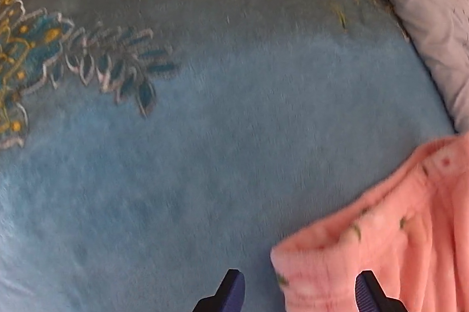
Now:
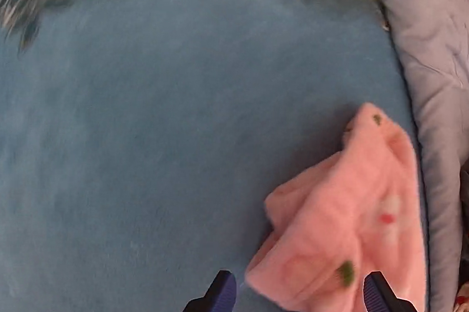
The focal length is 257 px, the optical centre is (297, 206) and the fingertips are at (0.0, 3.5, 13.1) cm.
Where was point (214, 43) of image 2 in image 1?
[310, 90]
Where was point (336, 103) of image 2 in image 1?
[397, 119]
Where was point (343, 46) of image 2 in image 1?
[387, 69]
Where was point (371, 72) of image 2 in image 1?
[410, 83]
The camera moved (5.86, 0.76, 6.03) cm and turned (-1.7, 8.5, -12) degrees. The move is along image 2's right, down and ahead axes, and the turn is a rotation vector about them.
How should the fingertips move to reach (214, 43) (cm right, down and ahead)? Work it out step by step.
In image 1: (310, 90)
Lens distortion: too large to triangulate
Estimated depth ≈ 14.3 cm
Right of the camera ≈ -5.6 cm
Down from the camera ≈ -11.2 cm
Offset = (right, down, depth) - fingertips = (-5.6, -11.2, 14.3) - (0.0, 3.5, 13.1) = (-5.6, -14.7, 1.2) cm
Would the fingertips close on that exact spot? no
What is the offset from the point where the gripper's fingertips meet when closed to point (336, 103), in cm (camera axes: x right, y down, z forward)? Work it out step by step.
In image 1: (397, 119)
Lens distortion: too large to triangulate
Estimated depth ≈ 22.1 cm
Right of the camera ≈ 3.6 cm
Down from the camera ≈ -9.5 cm
Offset = (right, down, depth) - fingertips = (3.6, -9.5, 22.1) - (0.0, 3.5, 13.1) = (3.6, -13.0, 9.0) cm
Would the fingertips close on that exact spot? no
